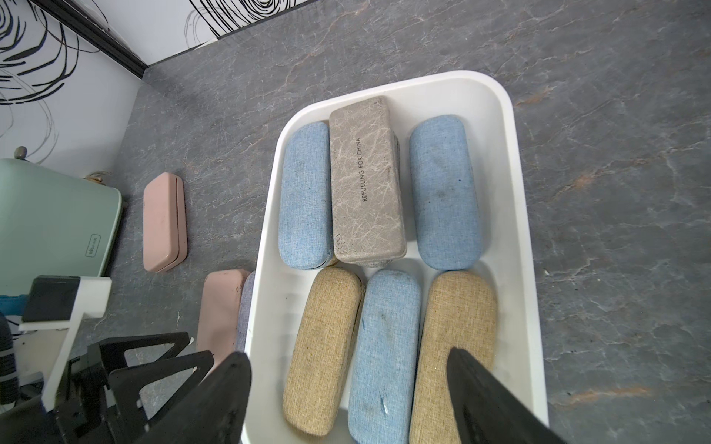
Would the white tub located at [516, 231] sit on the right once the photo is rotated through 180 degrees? No.
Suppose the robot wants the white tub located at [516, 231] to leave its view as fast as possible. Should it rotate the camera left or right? Left.
